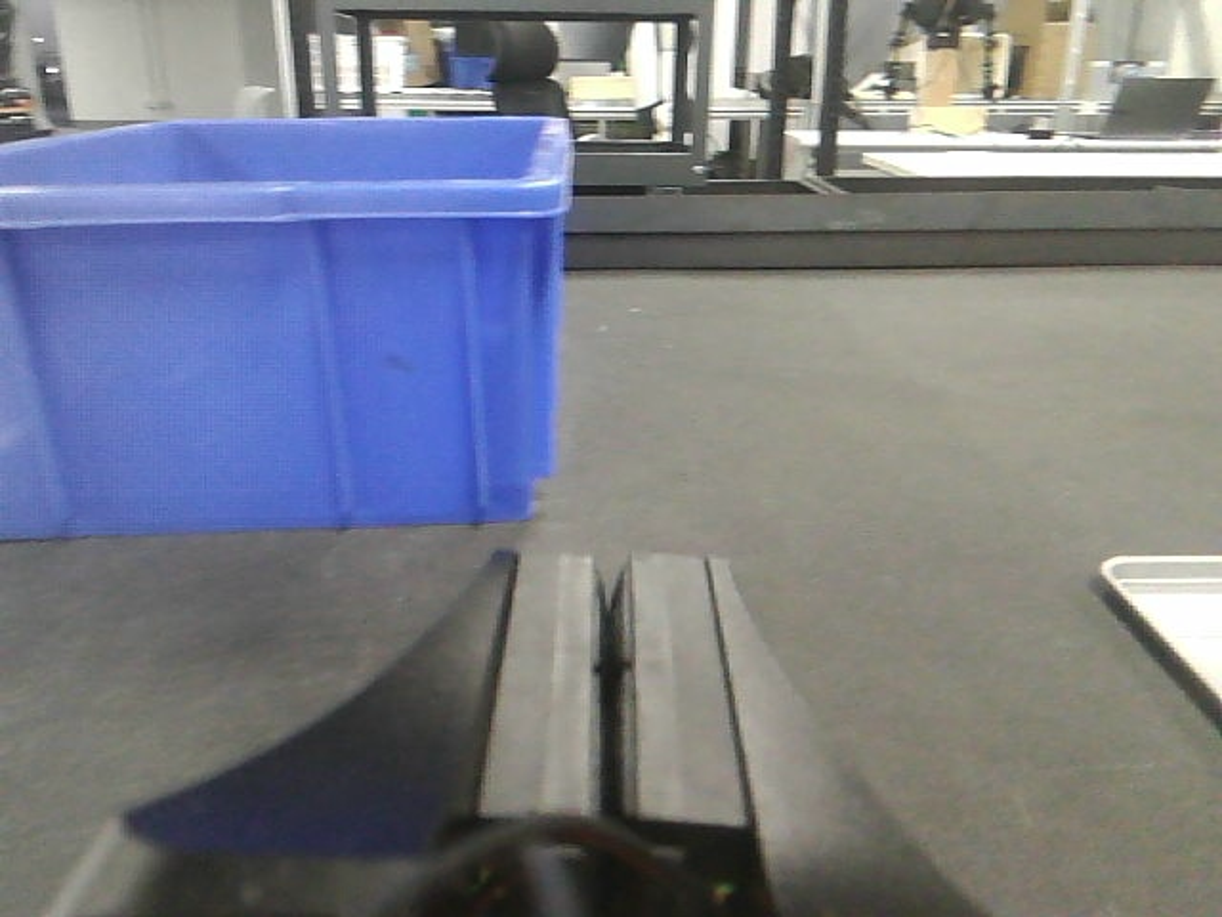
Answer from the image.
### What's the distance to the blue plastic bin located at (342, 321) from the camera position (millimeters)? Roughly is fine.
Approx. 430mm

